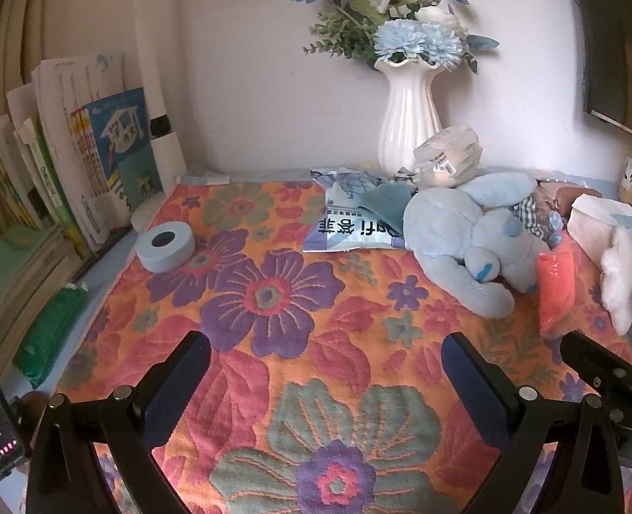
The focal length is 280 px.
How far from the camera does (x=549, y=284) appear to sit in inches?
5.53

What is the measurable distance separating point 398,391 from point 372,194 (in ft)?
0.57

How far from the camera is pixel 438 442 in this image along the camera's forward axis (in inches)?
4.31

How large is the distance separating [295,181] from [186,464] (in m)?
0.35

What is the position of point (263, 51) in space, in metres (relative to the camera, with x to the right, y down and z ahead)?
(-0.086, -0.323, 0.342)

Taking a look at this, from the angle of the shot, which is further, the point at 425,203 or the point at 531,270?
the point at 425,203

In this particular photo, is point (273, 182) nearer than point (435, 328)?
No

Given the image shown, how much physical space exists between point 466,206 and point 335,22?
0.997 ft

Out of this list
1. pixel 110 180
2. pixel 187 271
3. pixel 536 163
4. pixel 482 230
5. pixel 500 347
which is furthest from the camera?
pixel 536 163

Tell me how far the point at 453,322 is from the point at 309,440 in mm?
125

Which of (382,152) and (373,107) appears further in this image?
(373,107)

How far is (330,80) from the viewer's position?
1.194 ft

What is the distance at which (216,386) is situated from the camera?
154mm

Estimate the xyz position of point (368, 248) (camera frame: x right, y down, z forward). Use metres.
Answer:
(0.044, -0.008, 0.230)

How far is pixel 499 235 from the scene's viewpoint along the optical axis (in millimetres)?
174

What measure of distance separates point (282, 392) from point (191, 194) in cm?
30.4

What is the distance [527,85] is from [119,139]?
698 mm

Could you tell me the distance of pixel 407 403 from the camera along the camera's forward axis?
13.4 cm

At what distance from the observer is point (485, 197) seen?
206mm

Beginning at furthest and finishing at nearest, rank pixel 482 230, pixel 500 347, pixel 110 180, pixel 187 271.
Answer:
pixel 110 180 → pixel 187 271 → pixel 482 230 → pixel 500 347

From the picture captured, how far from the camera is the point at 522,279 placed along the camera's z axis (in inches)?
6.47

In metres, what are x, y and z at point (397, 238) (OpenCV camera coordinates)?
(0.069, -0.016, 0.227)

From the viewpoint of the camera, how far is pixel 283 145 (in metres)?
0.43
